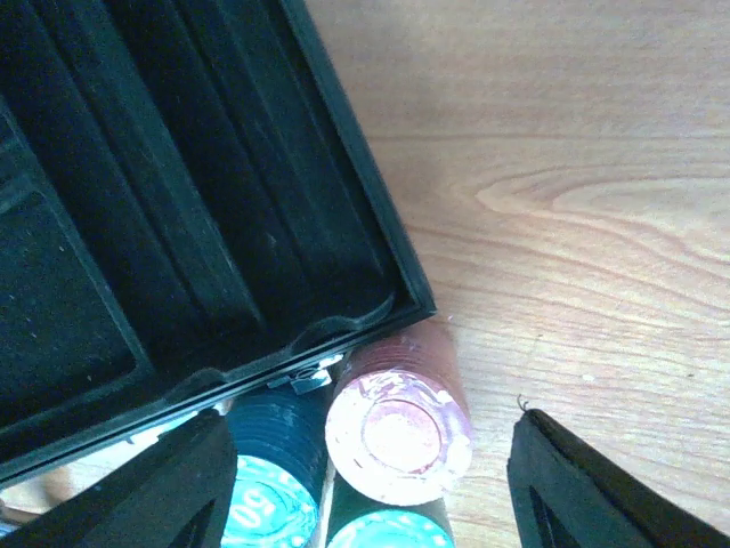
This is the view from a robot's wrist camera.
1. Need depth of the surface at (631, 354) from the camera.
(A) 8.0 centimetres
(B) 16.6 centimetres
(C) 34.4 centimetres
B
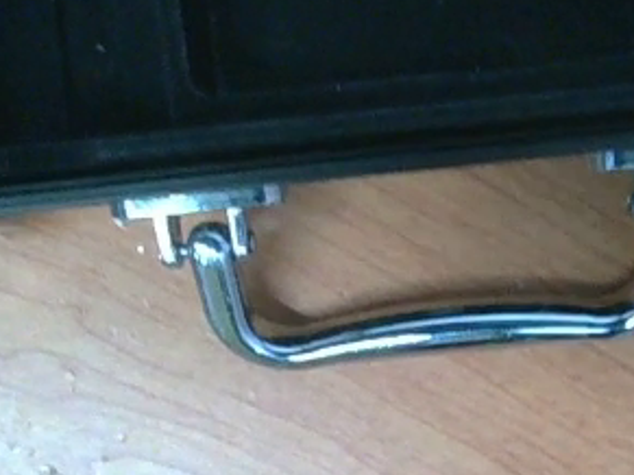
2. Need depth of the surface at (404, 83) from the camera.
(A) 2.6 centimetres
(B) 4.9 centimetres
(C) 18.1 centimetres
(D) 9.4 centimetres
C
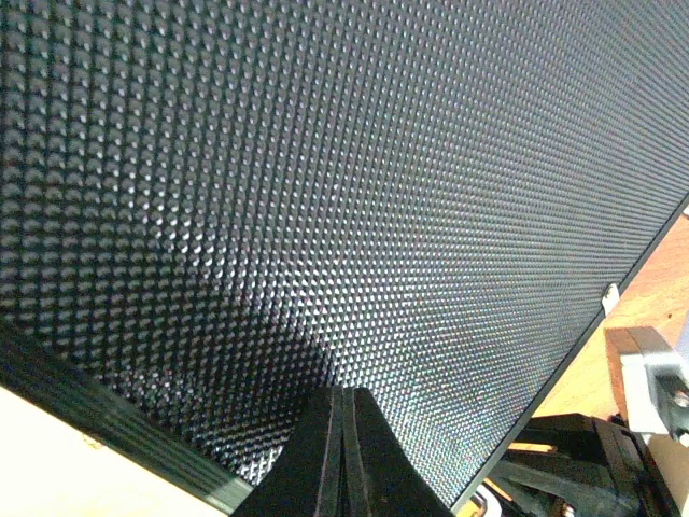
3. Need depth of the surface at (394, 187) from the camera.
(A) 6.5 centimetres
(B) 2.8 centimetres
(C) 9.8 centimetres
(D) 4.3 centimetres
C
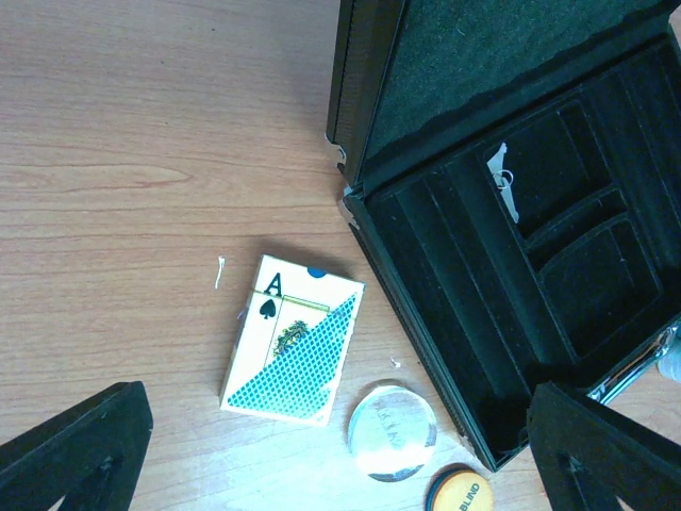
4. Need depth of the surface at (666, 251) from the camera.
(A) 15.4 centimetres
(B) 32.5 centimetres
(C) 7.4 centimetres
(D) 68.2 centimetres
B
